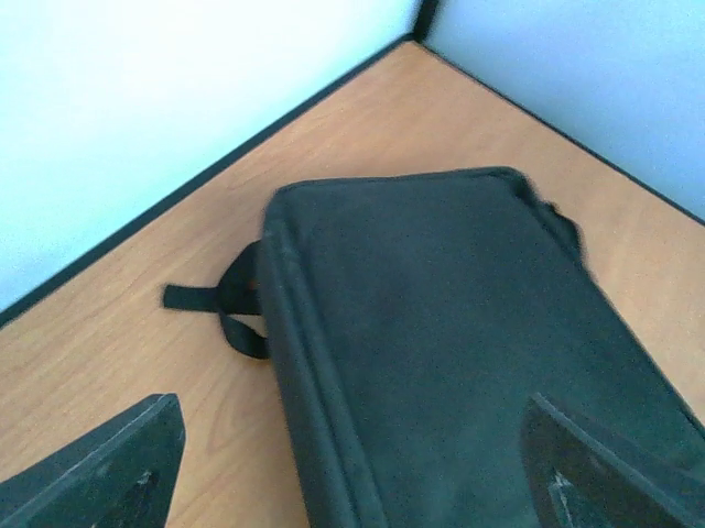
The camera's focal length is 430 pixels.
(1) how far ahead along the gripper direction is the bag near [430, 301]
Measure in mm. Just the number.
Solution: 218
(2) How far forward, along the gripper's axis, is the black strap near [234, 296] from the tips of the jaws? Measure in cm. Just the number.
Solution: 26.8
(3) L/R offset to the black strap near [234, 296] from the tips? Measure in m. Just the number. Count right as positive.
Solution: -0.105
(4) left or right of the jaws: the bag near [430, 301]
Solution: right
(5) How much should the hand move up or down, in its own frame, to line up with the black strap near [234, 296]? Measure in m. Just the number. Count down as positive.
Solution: 0.116
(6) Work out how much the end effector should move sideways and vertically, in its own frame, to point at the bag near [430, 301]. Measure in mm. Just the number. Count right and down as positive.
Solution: (61, 93)
